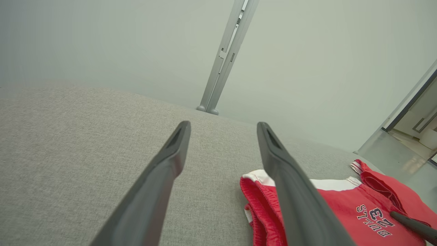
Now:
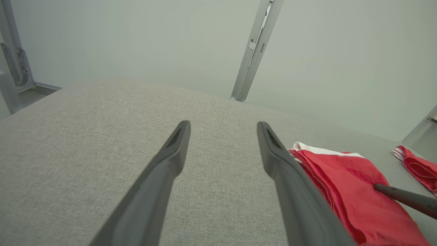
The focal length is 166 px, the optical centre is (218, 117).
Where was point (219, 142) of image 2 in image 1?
hidden
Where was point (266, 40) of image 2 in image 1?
[237, 50]
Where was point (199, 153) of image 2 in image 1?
hidden
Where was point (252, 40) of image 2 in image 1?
[222, 49]
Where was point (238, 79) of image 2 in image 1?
[208, 87]
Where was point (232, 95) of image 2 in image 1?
[201, 104]
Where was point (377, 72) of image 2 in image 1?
[337, 87]
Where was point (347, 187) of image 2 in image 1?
hidden
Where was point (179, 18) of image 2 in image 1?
[144, 19]
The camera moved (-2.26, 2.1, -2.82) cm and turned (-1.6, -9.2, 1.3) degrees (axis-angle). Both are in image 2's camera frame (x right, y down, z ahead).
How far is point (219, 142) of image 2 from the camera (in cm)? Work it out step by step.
Match in image 1: hidden, so can't triangulate
Estimated depth ≈ 28.7 cm
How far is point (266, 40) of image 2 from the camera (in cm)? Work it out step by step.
Match in image 1: (237, 50)
Lens distortion: small
Corrected for the turn = (237, 50) rotated by (1.6, 9.2, -1.3) degrees = (263, 42)
Disparity in x = 263 - 266 = -3 px, too small to triangulate
Estimated depth ≈ 65.9 cm
